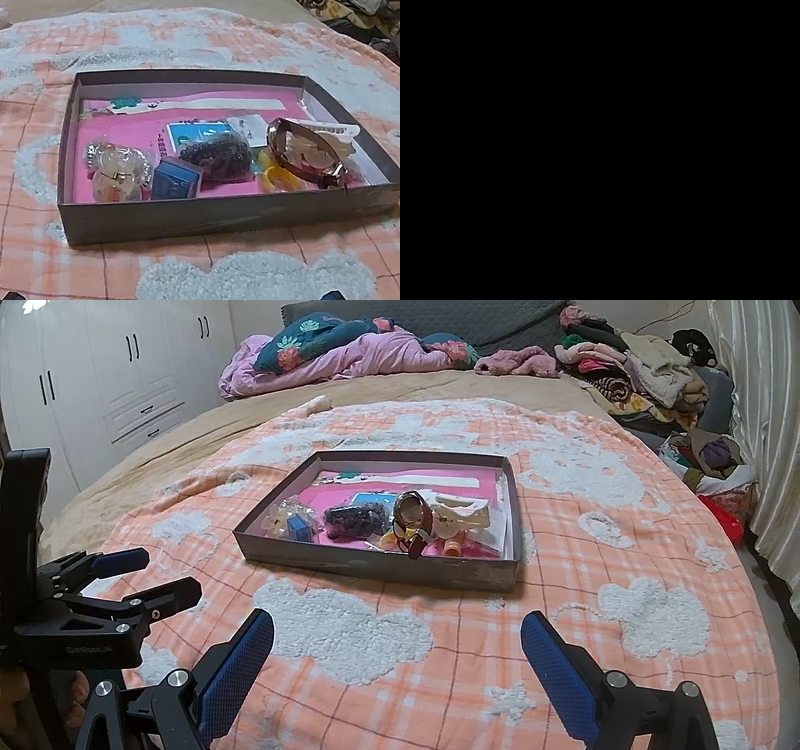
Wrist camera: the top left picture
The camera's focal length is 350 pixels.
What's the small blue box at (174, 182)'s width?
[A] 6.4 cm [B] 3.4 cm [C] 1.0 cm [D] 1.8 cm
B

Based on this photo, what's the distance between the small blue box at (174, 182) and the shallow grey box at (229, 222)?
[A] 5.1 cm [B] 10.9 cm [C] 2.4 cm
A

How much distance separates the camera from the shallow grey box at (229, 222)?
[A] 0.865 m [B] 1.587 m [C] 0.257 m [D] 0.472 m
C

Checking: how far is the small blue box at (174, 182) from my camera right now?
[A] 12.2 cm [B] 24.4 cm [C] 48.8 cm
B

